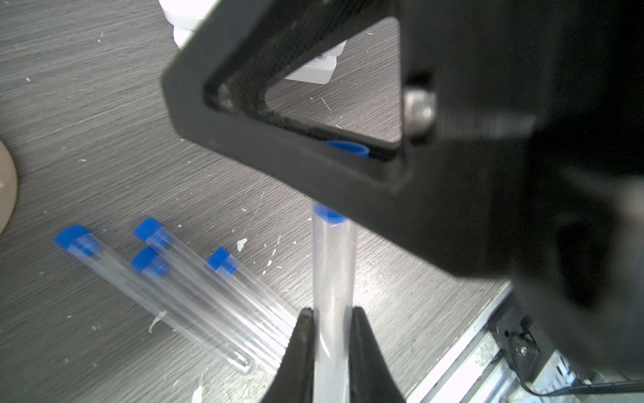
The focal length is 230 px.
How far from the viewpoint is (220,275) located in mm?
180

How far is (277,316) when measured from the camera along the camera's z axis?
0.620 feet

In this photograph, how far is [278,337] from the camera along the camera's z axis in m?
0.19

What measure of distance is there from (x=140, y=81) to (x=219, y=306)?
0.623ft

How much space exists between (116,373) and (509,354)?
13.84 inches

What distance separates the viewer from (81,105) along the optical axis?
0.570ft

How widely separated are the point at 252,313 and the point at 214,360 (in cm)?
4.0

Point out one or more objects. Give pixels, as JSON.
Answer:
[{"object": "clear test tube", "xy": [332, 272]}]

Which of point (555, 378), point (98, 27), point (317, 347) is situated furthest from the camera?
point (555, 378)

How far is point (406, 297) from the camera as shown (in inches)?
8.92

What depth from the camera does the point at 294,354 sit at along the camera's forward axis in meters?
0.07

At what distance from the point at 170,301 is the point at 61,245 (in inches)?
3.05

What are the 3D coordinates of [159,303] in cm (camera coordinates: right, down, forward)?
(-12.5, 7.6, 16.9)

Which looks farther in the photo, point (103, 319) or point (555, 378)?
point (555, 378)

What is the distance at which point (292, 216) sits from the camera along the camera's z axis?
8.21 inches

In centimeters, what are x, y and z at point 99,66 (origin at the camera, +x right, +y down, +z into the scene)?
(-18.5, -9.9, 18.3)

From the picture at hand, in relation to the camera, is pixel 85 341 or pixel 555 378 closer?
pixel 85 341

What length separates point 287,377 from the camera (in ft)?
0.20
